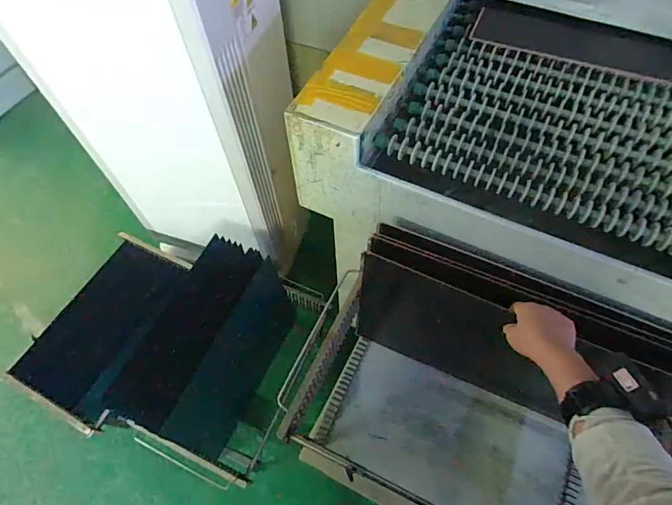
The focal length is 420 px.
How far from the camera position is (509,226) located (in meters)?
0.69

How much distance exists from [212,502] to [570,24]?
5.317ft

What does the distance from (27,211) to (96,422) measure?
4.090ft

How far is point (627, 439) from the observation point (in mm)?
443

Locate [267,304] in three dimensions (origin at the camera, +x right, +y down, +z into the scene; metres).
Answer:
(-0.227, 0.172, 1.385)

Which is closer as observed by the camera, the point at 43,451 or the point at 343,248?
the point at 343,248

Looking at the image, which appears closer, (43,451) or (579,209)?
(579,209)

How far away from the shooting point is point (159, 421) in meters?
1.38

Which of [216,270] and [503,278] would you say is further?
[216,270]

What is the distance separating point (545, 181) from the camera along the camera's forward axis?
0.72 m

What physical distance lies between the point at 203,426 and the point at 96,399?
0.36m

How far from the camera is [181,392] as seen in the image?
1.39 meters

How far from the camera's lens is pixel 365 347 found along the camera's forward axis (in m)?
1.09

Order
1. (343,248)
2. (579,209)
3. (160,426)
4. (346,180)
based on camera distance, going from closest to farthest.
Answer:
(579,209) → (346,180) → (343,248) → (160,426)

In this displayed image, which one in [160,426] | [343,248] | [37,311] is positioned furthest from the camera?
[37,311]

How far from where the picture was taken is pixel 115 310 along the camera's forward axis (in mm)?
1441

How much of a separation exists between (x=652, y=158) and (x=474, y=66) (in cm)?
37.9

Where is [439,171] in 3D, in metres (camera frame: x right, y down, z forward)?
(0.186, -0.147, 0.761)

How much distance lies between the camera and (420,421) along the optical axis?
97.9 centimetres

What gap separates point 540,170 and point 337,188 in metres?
0.37

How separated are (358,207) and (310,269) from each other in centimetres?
101.0

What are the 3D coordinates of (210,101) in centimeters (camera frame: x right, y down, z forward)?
(-29.4, -35.3, 97.9)

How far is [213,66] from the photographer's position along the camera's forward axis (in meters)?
0.89
